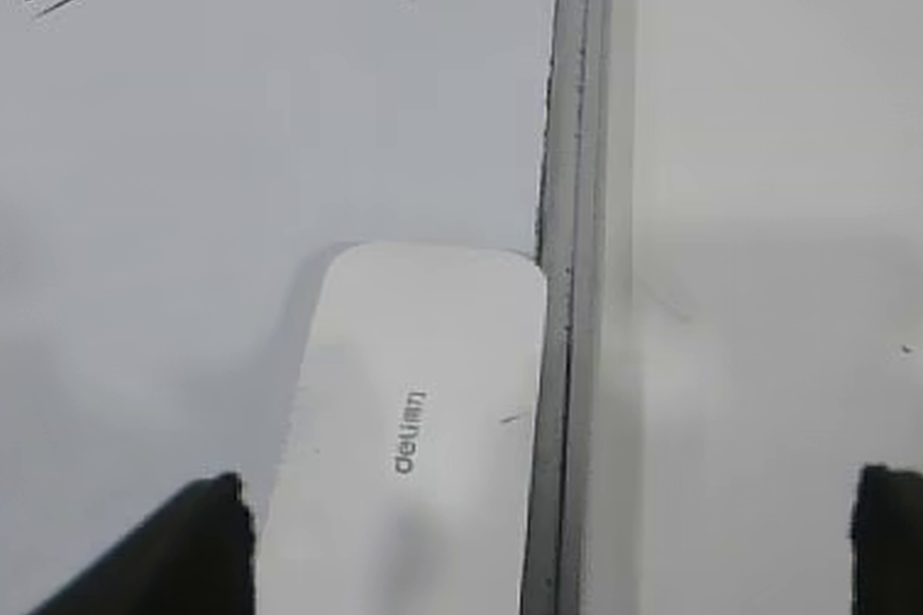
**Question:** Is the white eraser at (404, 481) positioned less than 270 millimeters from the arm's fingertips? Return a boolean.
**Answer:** true

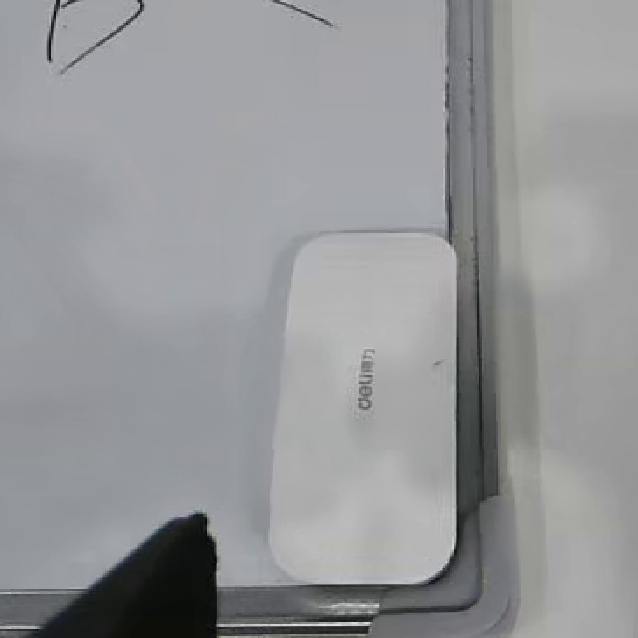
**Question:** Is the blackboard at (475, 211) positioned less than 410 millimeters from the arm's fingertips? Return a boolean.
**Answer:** true

